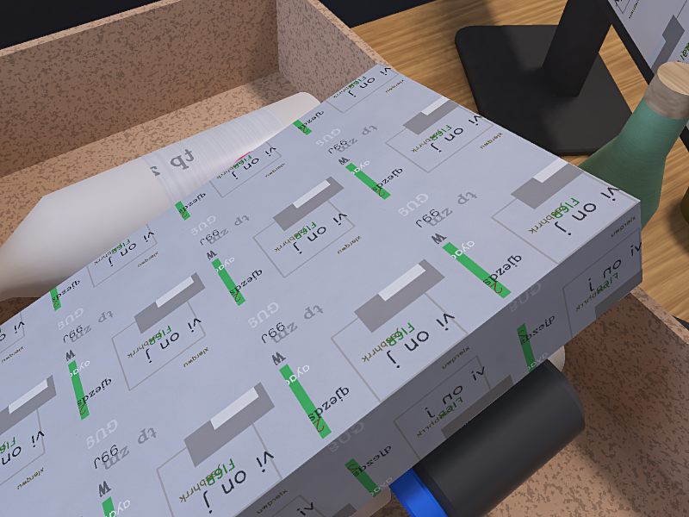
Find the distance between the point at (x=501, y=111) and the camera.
About 652 mm.
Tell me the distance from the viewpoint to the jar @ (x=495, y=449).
The jar @ (x=495, y=449) sits about 309 mm away.
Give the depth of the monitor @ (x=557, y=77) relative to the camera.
It's 666 mm away.
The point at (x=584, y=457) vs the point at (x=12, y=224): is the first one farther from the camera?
no
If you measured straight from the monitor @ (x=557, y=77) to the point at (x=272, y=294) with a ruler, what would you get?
Looks like 502 mm.
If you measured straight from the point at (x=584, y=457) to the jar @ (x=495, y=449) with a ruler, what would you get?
Approximately 175 mm.
